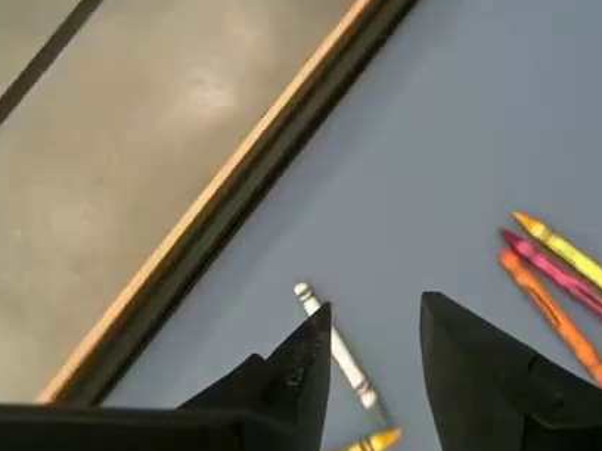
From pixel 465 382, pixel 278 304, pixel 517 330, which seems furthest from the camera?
pixel 278 304

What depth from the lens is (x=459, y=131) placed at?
0.286 meters

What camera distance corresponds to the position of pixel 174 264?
0.292 m

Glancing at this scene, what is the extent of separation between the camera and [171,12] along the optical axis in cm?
37.2

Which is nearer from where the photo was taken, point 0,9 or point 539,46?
point 539,46

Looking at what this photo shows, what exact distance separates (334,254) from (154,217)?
0.131 meters

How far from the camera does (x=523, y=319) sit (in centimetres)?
25.2

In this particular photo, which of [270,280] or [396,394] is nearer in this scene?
[396,394]

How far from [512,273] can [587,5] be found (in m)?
0.176

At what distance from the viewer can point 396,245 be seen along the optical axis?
278 mm

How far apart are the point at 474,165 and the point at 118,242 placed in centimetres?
24.0

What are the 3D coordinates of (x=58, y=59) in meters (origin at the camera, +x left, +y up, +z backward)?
(0.199, 0.136, -0.401)

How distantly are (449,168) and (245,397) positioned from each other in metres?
0.247

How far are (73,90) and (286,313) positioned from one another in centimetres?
25.6

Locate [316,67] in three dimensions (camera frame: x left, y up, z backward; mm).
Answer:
(-10, 99, -300)

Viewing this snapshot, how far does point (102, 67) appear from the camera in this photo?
38.3 centimetres

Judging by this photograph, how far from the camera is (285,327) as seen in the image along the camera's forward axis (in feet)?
0.925

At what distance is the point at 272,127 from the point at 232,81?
64 mm

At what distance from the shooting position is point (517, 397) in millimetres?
61

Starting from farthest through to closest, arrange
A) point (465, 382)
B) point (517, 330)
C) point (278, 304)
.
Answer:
point (278, 304)
point (517, 330)
point (465, 382)

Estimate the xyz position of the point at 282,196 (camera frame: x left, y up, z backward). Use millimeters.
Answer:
(11, 18, -303)

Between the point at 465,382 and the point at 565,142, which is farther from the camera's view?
the point at 565,142

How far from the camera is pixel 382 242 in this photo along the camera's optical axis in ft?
0.920
